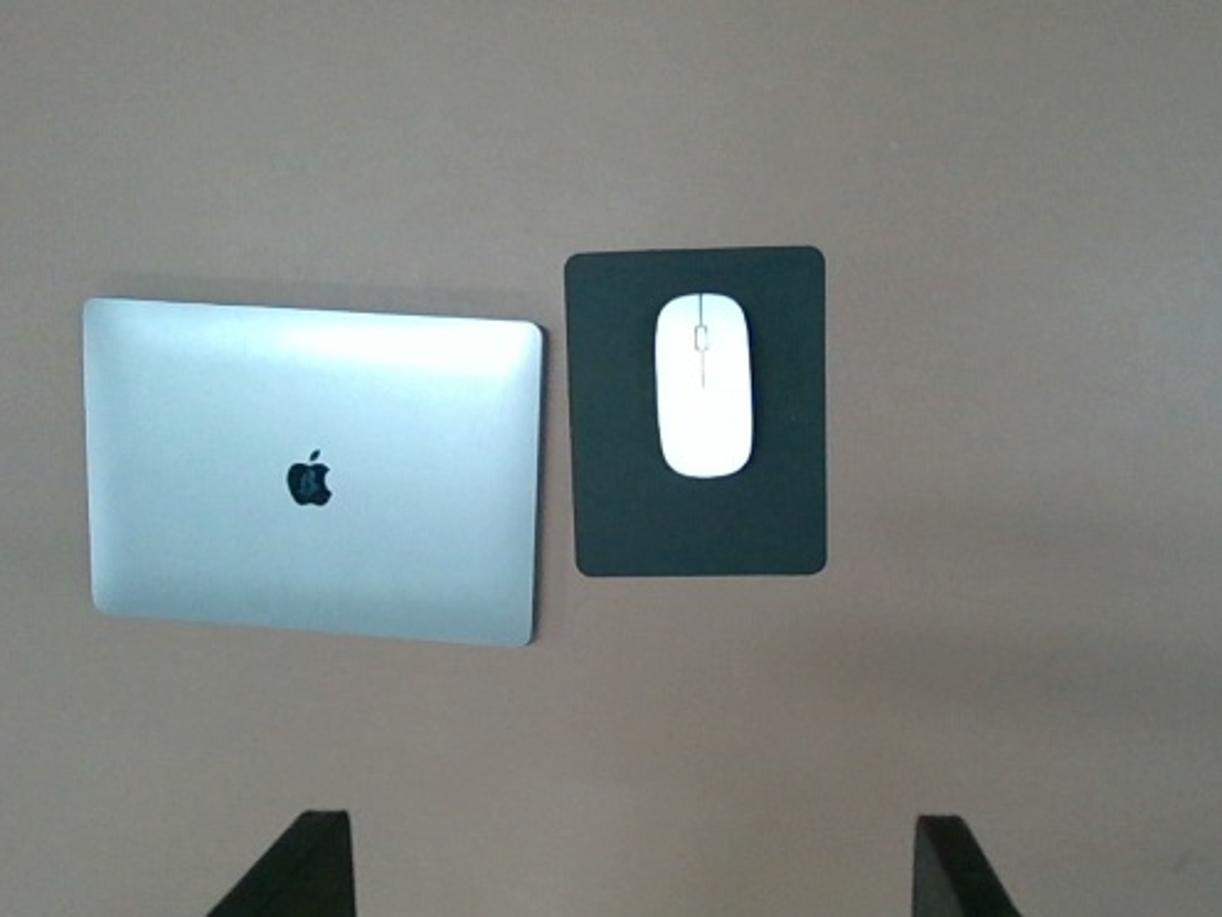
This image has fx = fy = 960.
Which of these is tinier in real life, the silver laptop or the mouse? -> mouse
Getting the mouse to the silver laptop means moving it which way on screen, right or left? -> left
